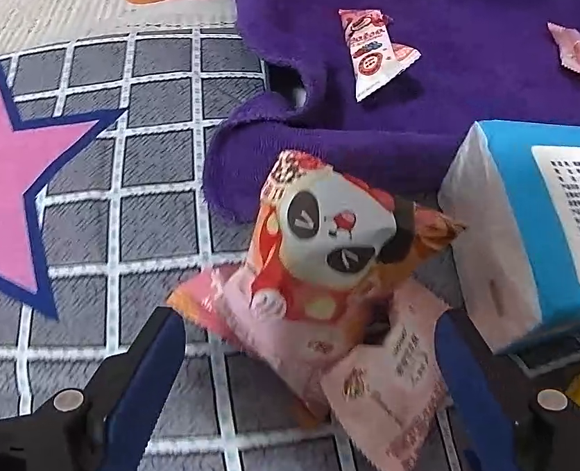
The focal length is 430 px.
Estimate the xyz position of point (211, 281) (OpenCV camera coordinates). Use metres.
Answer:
(-0.029, 0.017, 0.157)

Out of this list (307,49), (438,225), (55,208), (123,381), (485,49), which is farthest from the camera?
(485,49)

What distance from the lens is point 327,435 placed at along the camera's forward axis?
0.494 feet

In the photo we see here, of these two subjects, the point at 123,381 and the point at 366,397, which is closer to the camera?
the point at 123,381

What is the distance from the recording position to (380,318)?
0.145 meters

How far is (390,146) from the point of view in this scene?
17.8 centimetres

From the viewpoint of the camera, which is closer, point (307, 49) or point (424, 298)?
point (424, 298)

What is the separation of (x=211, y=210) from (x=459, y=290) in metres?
0.119

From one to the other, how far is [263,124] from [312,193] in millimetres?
55

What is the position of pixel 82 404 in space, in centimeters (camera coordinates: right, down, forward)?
(-3.8, 3.1, 6.7)

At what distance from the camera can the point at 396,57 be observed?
193 millimetres

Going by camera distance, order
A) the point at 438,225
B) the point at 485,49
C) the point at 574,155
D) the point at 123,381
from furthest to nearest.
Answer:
1. the point at 485,49
2. the point at 574,155
3. the point at 438,225
4. the point at 123,381

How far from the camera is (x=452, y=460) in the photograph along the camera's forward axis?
0.478 feet

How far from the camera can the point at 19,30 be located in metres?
0.256

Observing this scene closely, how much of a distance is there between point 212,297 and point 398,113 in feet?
0.483

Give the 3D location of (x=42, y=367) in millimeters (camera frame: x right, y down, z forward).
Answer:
(-103, 57, 151)

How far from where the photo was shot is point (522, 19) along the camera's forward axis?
0.967 ft

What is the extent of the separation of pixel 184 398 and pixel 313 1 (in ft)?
0.857

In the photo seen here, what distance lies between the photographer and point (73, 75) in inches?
8.94

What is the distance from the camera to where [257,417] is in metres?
0.151

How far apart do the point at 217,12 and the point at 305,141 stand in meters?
0.167

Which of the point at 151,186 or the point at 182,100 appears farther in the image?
the point at 182,100

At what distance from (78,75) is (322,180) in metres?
0.189
